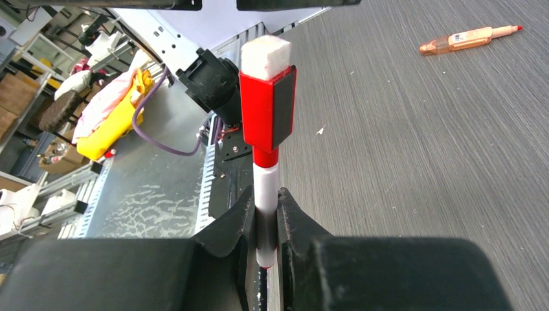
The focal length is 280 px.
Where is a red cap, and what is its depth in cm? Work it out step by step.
Position in the image: (267, 110)
Edges: (242, 119), (292, 116)
Size in pixels = √((292 − 242)² + (119 − 116)²) = 50 px
Physical size ≈ 1.4 cm
Distance from the camera = focal length × physical size / size in pixels = 280 × 1.4 / 50 = 7.8 cm
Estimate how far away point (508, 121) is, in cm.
31.4
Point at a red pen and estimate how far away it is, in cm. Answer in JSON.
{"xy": [266, 185], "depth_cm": 10.3}
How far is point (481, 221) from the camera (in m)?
0.28
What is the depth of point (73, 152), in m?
2.50
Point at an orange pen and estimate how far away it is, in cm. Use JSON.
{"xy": [469, 39], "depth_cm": 37.7}
